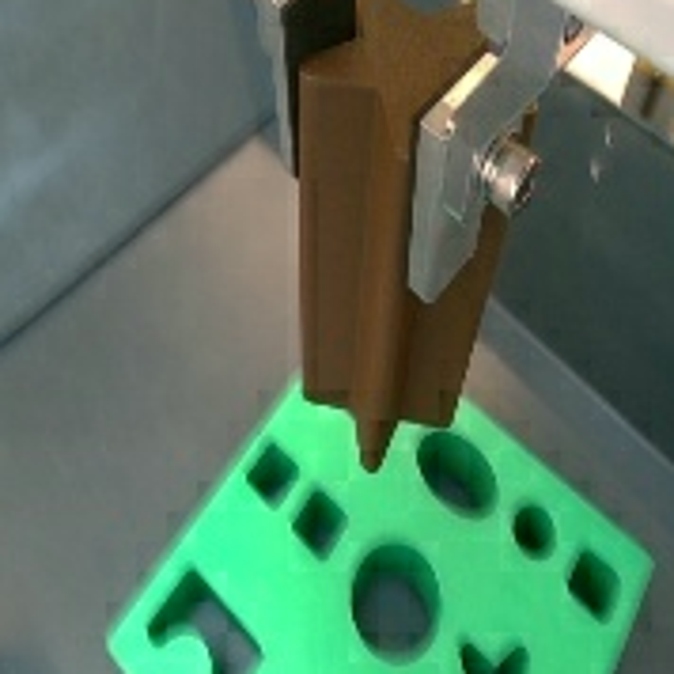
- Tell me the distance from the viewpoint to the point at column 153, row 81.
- About 20.7 in
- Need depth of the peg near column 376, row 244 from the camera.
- About 5.7 in
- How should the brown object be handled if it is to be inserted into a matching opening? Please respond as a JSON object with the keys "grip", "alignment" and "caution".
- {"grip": "Hold it firmly by its sides so that it does not twist or slip.", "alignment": "Keep it upright and rotate it until its ridges match the outline of the opening.", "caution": "Lower it gently and stop if it meets resistance, rather than forcing it."}
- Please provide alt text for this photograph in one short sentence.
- A gripper holds a brown, star-shaped peg above a green board with variously shaped holes.
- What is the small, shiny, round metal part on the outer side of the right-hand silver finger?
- A screw or bolt head
